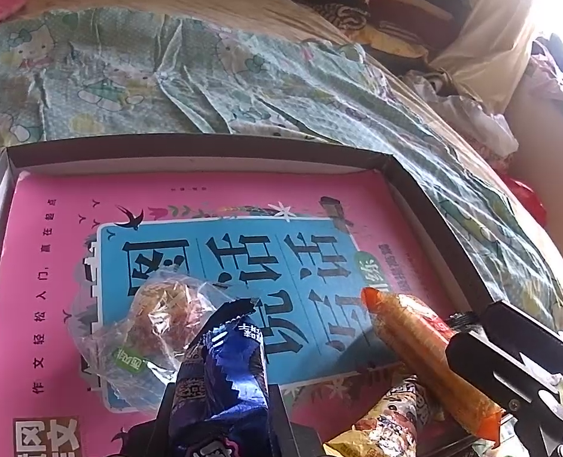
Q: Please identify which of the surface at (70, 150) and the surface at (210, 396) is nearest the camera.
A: The surface at (210, 396).
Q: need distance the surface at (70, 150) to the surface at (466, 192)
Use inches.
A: 15.8 inches.
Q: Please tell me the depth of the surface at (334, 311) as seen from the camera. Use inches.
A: 8.1 inches.
